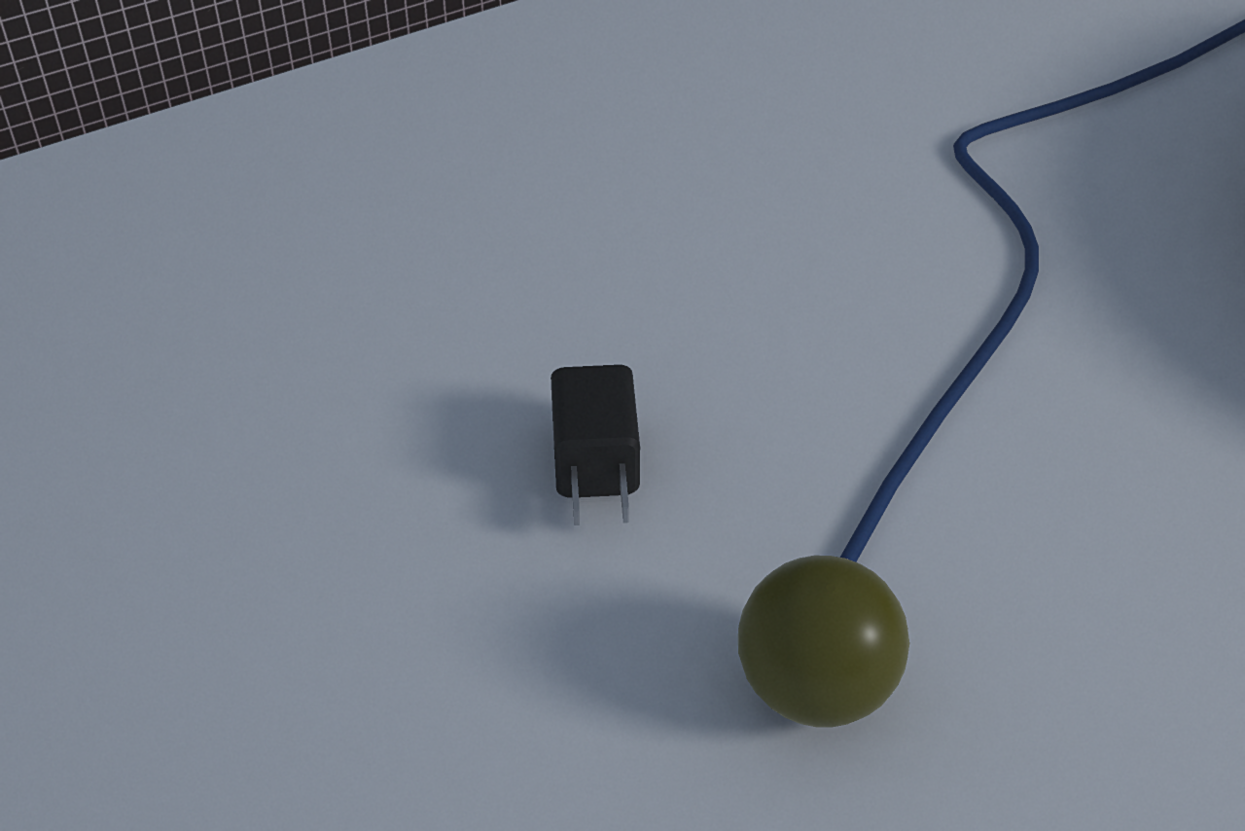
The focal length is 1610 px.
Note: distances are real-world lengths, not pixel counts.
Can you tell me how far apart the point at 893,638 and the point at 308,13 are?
73.3 centimetres

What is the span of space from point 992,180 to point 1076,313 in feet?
0.204

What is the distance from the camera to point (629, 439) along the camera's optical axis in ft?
1.373

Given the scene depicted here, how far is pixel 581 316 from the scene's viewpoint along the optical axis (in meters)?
0.484

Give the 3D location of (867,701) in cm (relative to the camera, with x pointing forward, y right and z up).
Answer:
(36.3, 5.5, -6.4)

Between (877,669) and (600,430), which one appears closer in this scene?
(877,669)

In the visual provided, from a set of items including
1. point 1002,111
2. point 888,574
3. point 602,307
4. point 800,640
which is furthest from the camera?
point 1002,111

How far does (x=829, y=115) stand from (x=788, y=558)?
198mm

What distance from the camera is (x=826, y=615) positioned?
358 mm

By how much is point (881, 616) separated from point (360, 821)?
0.127 meters

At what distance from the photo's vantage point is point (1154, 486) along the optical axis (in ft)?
1.432

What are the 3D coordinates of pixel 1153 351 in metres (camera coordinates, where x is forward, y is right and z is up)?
(0.473, 0.156, 0.019)

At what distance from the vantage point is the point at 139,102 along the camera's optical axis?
96.3 cm

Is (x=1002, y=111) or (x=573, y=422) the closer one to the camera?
(x=573, y=422)

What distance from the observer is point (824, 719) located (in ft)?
1.198

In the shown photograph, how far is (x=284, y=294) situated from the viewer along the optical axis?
0.491 metres

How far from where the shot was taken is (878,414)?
45.6cm
